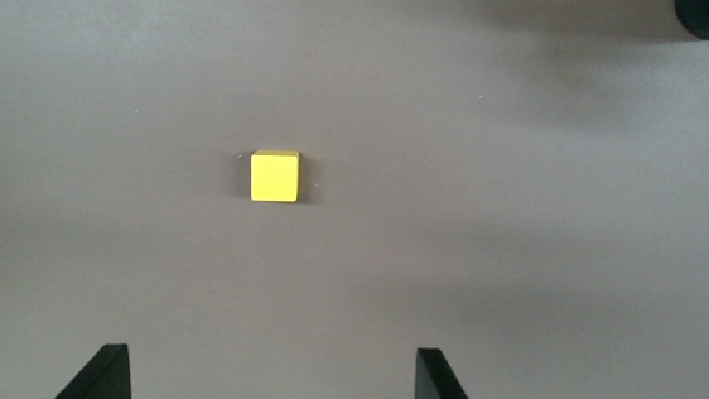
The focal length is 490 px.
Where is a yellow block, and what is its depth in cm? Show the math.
Pixel: (274, 168)
Opposite edges: (275, 150), (275, 201)
Apparent span = 201 - 150 = 51 px
Physical span ≈ 5.4 cm
Distance from the camera = focal length * physical span / apparent span = 490 * 5.4 / 51 = 51.9 cm
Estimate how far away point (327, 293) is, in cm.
59.8
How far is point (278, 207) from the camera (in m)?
0.581
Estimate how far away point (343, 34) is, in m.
0.541
